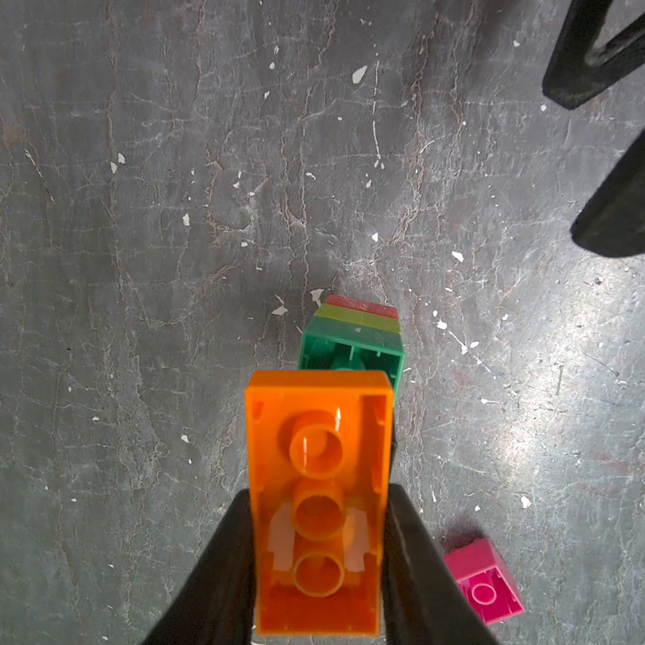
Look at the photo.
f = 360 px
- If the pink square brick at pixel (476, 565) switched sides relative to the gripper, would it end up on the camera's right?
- No
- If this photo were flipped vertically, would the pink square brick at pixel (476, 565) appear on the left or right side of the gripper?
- Right
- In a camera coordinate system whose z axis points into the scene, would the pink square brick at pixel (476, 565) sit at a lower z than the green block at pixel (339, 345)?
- No
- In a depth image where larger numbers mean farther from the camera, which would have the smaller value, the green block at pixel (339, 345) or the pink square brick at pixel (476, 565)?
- The green block
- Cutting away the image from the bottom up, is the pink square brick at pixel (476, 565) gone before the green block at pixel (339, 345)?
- Yes
